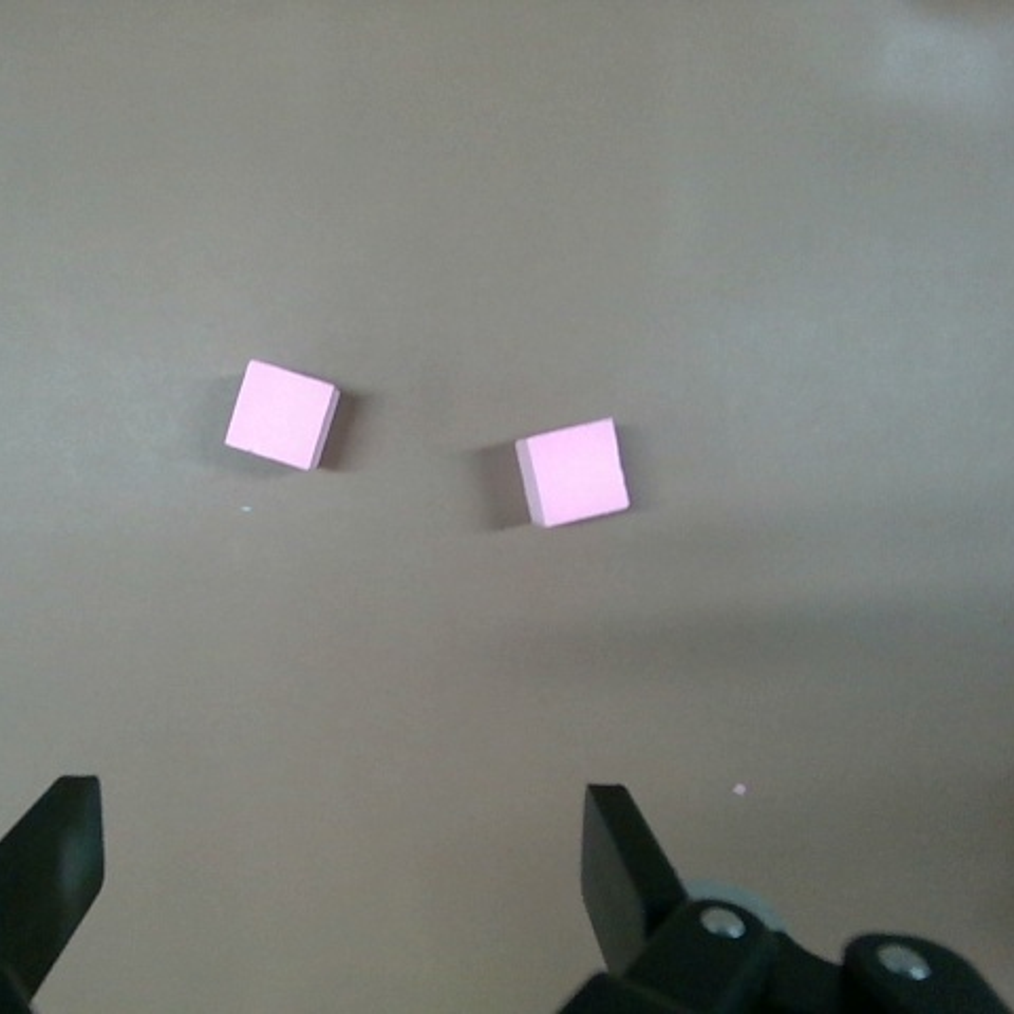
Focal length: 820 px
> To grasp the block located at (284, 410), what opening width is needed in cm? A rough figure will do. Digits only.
6
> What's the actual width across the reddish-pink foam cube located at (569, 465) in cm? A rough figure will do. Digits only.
7
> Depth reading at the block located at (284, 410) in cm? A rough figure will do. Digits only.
55
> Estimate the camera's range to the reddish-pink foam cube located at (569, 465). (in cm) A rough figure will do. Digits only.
55
